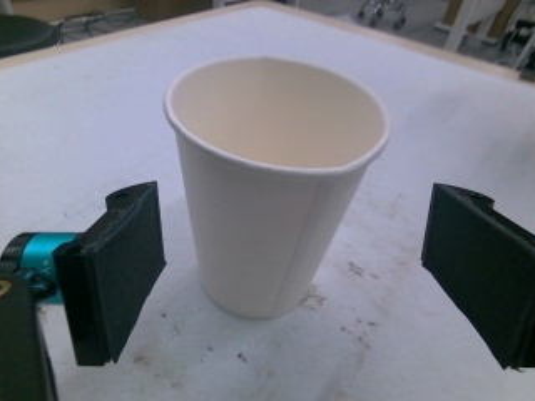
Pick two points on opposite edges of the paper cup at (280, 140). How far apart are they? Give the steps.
Actual size: about 9.1 cm
Edges: (263, 58), (311, 280)
Size in pixels = sqrt((311 - 263)^2 + (280 - 58)^2) = 227 px
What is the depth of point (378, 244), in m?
0.201
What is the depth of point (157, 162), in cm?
23.7
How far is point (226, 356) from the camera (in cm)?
14.6
